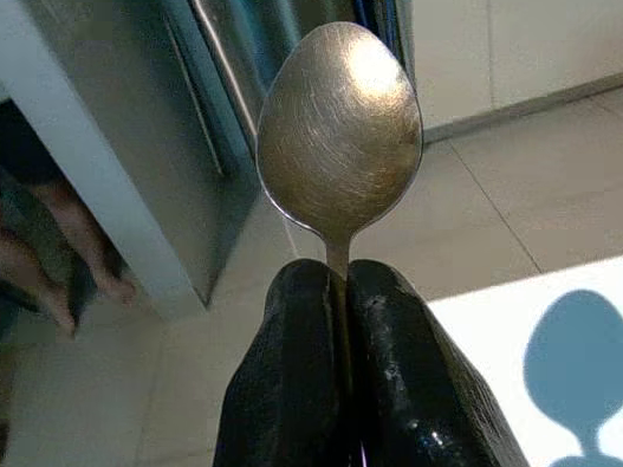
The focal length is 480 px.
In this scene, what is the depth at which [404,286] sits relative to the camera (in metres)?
0.09

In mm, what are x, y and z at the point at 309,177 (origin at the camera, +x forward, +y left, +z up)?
(117, 1, 13)

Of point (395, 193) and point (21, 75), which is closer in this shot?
point (395, 193)

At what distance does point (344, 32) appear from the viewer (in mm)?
128

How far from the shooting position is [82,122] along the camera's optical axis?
1.02 meters

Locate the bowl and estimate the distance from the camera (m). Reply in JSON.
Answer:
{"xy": [338, 128], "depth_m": 0.119}

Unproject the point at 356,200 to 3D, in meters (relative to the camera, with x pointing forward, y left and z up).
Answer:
(0.115, -0.011, 0.008)

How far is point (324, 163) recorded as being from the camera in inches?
4.62

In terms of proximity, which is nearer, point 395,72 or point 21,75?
point 395,72

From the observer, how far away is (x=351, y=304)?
0.09 metres

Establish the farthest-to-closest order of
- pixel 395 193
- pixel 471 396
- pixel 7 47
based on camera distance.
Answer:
pixel 7 47 > pixel 395 193 > pixel 471 396

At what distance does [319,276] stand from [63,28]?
1.15 metres

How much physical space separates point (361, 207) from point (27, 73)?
3.583 ft

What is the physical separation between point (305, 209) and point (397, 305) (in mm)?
47

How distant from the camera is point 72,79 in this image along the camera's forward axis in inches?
39.20

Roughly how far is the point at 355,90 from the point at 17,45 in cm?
107.7

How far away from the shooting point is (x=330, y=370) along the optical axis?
0.209 ft

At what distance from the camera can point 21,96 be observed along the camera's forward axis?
3.242 feet
